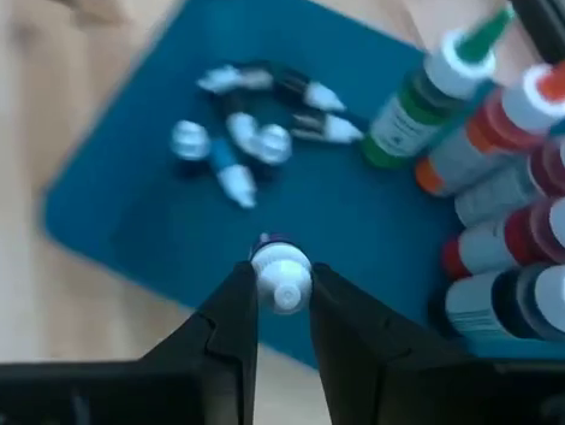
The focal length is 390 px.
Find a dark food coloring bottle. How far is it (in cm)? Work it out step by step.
Position in the image: (553, 304)
Endpoints: (534, 265), (538, 338)
Size in pixels = √((538 - 534)² + (338 - 265)²) = 73 px
Real size ≈ 3.2 cm
Distance from the camera = focal length · real size / size in pixels = 390 · 3.2 / 73 = 17.1 cm
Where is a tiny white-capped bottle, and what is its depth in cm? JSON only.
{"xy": [281, 263], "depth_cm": 10.2}
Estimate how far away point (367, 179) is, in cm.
26.6
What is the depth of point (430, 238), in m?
0.256
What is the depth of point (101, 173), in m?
0.209
